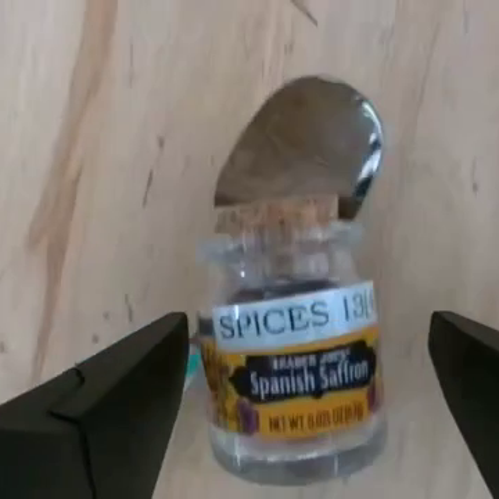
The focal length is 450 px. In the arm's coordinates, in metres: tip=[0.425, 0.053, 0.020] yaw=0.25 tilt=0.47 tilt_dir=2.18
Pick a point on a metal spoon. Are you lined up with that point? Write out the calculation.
Metal spoon: at (304, 144)
Spot straight below the gripper: (307, 329)
Error right in the image ≈ -0.001 m
Error up in the image ≈ 0.045 m
Image right, in the arm's axes = (cos(yaw), sin(yaw)) = (cos(0.25), sin(0.25)) = (0.969, 0.247)
Image up, in the arm's axes = (-sin(yaw), cos(yaw)) = (-0.247, 0.969)
Move = error right × image right + error up × image up = -0.001 × (0.969, 0.247) + 0.045 × (-0.247, 0.969) = (-0.012, 0.043) m
New position = tip + move = (0.425, 0.053) + (-0.012, 0.043) = (0.413, 0.096) m
Distance to move = √((-0.012)² + 0.043²) = 0.045 m
Lined up (within 0.02 m)? 0.045 ≥ 0.02, so no
